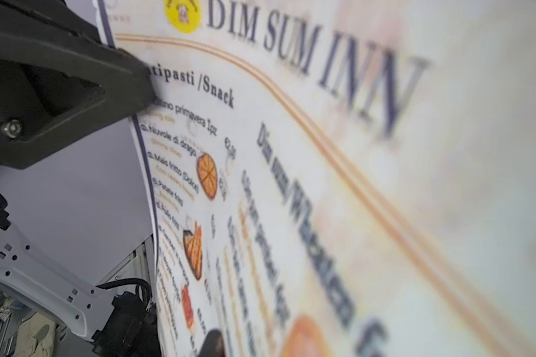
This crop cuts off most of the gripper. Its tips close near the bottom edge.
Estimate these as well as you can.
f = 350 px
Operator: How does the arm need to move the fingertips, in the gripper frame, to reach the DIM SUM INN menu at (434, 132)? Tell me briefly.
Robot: Should be 2.4cm right, 7.1cm up and 2.2cm back.
